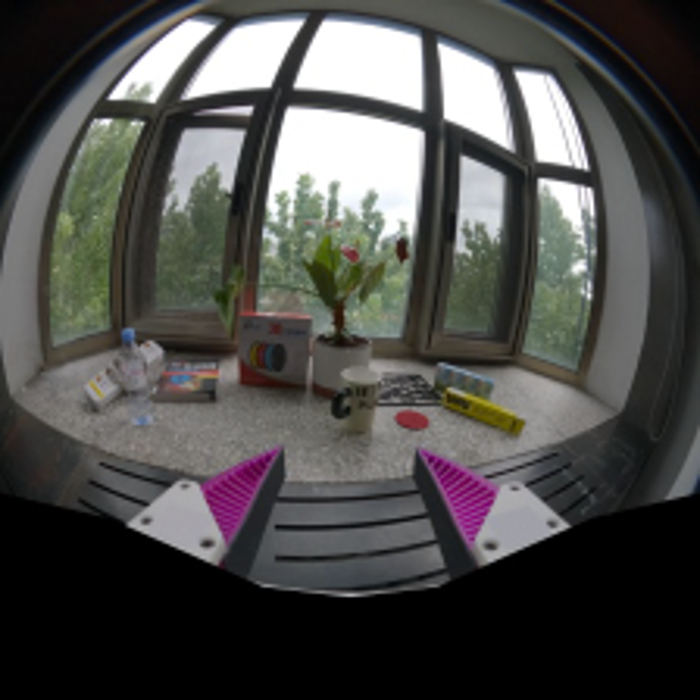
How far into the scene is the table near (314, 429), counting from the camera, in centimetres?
The depth is 60 cm.
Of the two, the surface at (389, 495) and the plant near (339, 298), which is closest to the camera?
the surface at (389, 495)
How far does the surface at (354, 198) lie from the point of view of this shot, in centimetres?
Somewhere near 99 cm.
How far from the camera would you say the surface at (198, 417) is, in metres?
0.56 m.
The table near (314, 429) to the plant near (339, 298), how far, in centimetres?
Close to 36 cm.
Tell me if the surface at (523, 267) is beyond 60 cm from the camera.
Yes
